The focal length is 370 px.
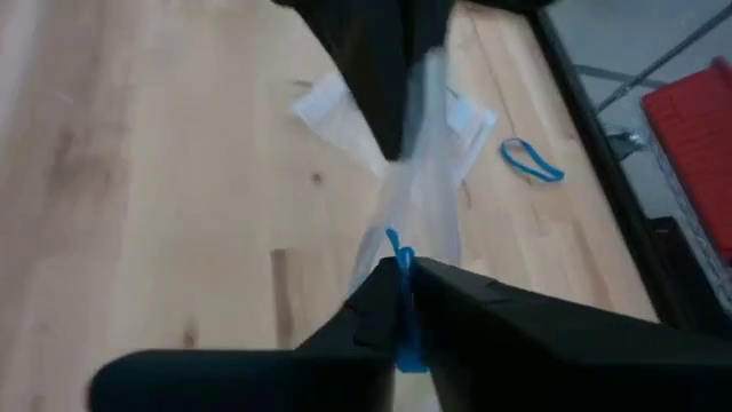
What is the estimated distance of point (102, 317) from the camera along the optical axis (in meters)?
0.208

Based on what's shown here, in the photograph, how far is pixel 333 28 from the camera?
0.123 m

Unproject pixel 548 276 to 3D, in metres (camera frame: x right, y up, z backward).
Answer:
(0.162, -0.061, -0.330)

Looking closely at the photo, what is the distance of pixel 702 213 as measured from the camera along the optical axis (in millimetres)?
1010

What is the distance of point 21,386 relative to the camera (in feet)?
0.608

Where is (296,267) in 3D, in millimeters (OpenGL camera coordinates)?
(-49, -41, -258)

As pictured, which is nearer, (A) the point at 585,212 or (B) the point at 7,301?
(B) the point at 7,301

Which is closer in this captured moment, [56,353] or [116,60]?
[56,353]

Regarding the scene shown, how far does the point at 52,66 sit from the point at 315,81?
0.627 ft

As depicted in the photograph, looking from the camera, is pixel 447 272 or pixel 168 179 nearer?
pixel 447 272

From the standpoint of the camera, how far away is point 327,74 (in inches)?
13.43

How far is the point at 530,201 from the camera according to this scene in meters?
0.361

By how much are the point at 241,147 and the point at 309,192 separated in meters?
0.062

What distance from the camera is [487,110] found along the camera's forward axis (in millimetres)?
397

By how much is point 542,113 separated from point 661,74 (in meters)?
1.115

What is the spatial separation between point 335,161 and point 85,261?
0.180 meters

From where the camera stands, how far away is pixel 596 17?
229.8 centimetres

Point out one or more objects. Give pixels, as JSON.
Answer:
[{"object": "blue band", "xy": [398, 254]}]
